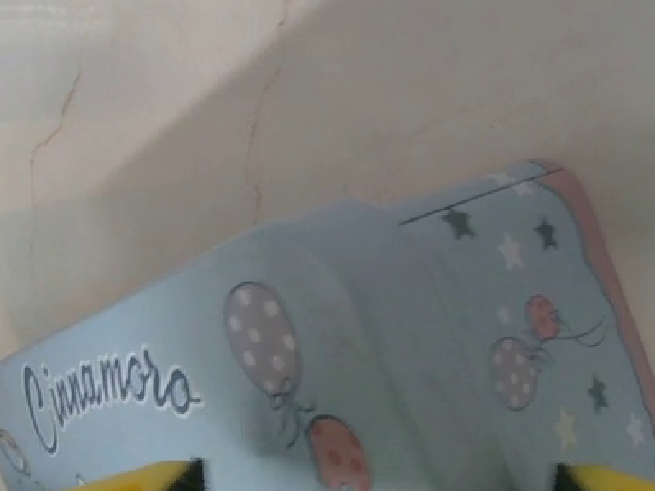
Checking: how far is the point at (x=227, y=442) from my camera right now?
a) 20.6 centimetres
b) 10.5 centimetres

b)

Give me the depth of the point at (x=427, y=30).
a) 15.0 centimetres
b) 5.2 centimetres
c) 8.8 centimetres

a)

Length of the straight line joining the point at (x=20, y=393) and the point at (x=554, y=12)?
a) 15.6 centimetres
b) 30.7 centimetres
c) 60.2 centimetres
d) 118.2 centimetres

a)

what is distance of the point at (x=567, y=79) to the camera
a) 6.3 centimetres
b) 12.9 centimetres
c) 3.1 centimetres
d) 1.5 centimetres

b)

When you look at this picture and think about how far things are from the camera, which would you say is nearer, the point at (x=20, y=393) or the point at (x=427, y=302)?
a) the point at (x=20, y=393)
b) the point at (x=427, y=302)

b)

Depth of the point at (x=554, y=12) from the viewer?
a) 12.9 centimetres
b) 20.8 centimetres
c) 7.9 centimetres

a)

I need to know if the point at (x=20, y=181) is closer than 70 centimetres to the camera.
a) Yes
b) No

a)

